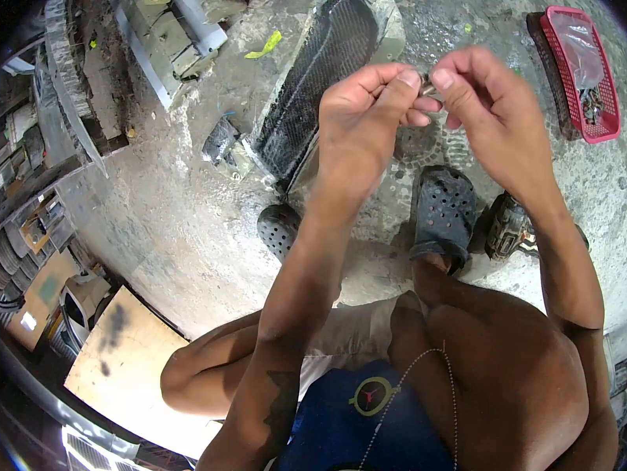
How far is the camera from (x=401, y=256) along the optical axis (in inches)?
20.11

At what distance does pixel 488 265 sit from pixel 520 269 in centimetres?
9.7

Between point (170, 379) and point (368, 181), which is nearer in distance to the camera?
point (368, 181)

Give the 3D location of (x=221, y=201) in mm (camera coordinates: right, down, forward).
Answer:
(-239, -88, 588)

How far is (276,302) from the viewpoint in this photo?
270 mm

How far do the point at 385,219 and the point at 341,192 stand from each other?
30.2 centimetres

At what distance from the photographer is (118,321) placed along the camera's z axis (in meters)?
1.305

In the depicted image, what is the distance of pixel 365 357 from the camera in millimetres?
360

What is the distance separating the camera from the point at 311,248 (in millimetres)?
236

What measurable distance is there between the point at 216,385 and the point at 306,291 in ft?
0.825

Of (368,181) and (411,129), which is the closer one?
(368,181)

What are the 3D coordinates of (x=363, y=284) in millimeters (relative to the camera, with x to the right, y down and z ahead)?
(129, 128, 613)

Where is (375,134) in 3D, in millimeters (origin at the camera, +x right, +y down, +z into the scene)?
(42, -70, 151)

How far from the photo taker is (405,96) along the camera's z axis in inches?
5.76

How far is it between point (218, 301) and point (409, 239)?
2.800 ft

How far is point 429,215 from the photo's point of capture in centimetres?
37.3

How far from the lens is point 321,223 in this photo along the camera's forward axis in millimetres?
216

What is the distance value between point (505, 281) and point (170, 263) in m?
1.215

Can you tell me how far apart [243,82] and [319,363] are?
0.529 m

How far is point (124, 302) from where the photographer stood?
1.348m
